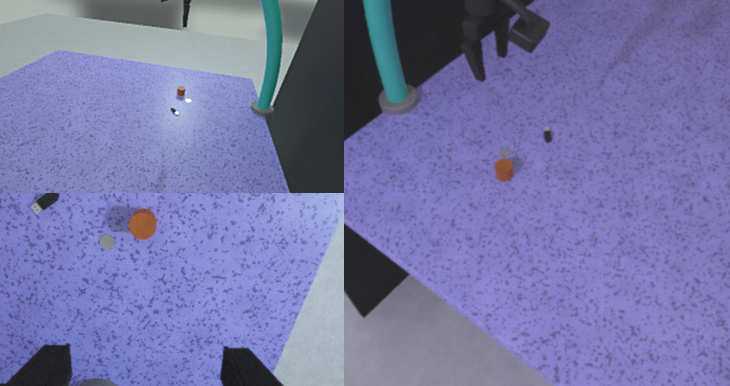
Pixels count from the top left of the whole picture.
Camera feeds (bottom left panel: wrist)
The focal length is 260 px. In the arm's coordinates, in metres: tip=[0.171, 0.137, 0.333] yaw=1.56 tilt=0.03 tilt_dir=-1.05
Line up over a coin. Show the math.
Coin: pixel (107, 242)
Where the gripper would land: (155, 211)
Gap right in the picture: about -0.068 m
Gap up in the picture: about -0.047 m
Picture right, in the arm's axes = (cos(yaw), sin(yaw)) = (cos(1.56), sin(1.56)) = (0.011, 1.000)
Picture up, in the arm's axes = (-sin(yaw), cos(yaw)) = (-1.000, 0.011)
Move = gap right * picture right + gap up * picture up = -0.068 * (0.011, 1.000) + (-0.047) * (-1.000, 0.011) = (0.046, -0.069) m
Target = tip + move = (0.171, 0.137) + (0.046, -0.069) = (0.217, 0.068) m
Length of the move = sqrt(0.046^2 + (-0.069)^2) = 0.083 m
Lined up already (within 0.02 m)? 0.083 >= 0.02, so no
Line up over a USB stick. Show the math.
USB stick: pixel (46, 201)
Where the gripper would land: (155, 211)
Gap right in the picture: about -0.150 m
Gap up in the picture: about 0.011 m
Picture right, in the arm's axes = (cos(yaw), sin(yaw)) = (cos(1.56), sin(1.56)) = (0.011, 1.000)
Picture up, in the arm's axes = (-sin(yaw), cos(yaw)) = (-1.000, 0.011)
Move = gap right * picture right + gap up * picture up = -0.150 * (0.011, 1.000) + 0.011 * (-1.000, 0.011) = (-0.013, -0.150) m
Target = tip + move = (0.171, 0.137) + (-0.013, -0.150) = (0.158, -0.013) m
Length of the move = sqrt((-0.013)^2 + (-0.150)^2) = 0.151 m
Lined up already (within 0.02 m)? 0.151 >= 0.02, so no
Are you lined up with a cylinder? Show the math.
Cylinder: pixel (142, 224)
Where the gripper would land: (155, 211)
Gap right in the picture: about -0.015 m
Gap up in the picture: about -0.012 m
Picture right, in the arm's axes = (cos(yaw), sin(yaw)) = (cos(1.56), sin(1.56)) = (0.011, 1.000)
Picture up, in the arm's axes = (-sin(yaw), cos(yaw)) = (-1.000, 0.011)
Move = gap right * picture right + gap up * picture up = -0.015 * (0.011, 1.000) + (-0.012) * (-1.000, 0.011) = (0.012, -0.015) m
Target = tip + move = (0.171, 0.137) + (0.012, -0.015) = (0.183, 0.122) m
Length of the move = sqrt(0.012^2 + (-0.015)^2) = 0.019 m
Lined up (within 0.02 m)? 0.019 < 0.02, so yes
